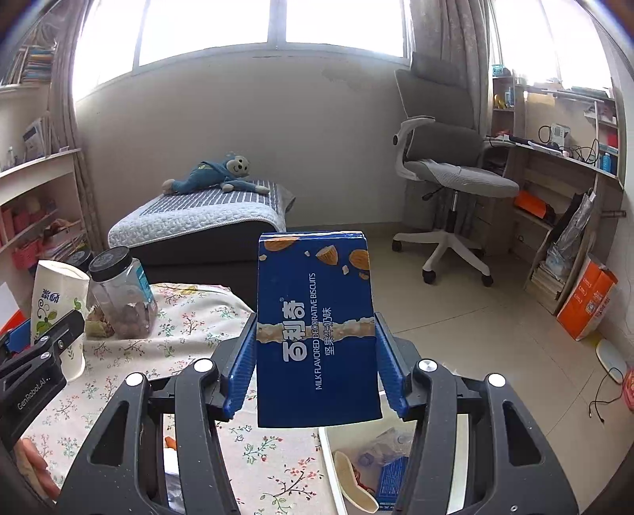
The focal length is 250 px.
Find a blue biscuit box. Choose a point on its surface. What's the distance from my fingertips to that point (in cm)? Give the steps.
Where the fingertips would meet: pixel (319, 326), depth ≈ 12.9 cm
Blue biscuit box: pixel (316, 337), depth ≈ 10.3 cm
Forward = object depth − fingertip depth = 10.3 − 12.9 = -2.6 cm
Right of the fingertips ≈ -0.2 cm
Down from the fingertips ≈ -0.3 cm
Distance = √(forward² + right² + down²) = √((-2.6)² + (-0.2)² + (-0.3)²) = 2.6 cm
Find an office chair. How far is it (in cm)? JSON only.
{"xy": [450, 183], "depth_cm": 77.1}
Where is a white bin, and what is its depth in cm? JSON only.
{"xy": [329, 456], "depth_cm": 21.4}
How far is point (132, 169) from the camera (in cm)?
95.9
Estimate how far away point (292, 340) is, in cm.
10.2
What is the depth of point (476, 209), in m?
1.22
